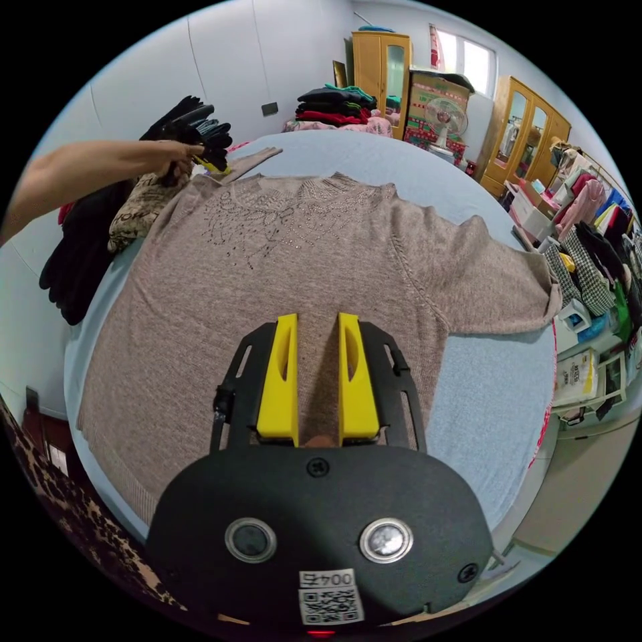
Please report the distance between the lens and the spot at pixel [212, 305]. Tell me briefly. Maybe 6.8 inches.
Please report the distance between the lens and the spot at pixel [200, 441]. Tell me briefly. Maybe 4.9 inches.
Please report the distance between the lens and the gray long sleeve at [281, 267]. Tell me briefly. Maybe 7.1 inches.
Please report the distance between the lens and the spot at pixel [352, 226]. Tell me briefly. Maybe 7.7 inches.
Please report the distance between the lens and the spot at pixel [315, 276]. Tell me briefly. Maybe 6.8 inches.
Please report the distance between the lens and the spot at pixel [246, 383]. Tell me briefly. Maybe 2.9 inches.
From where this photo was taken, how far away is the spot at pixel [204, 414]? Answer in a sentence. Its depth is about 5.2 inches.
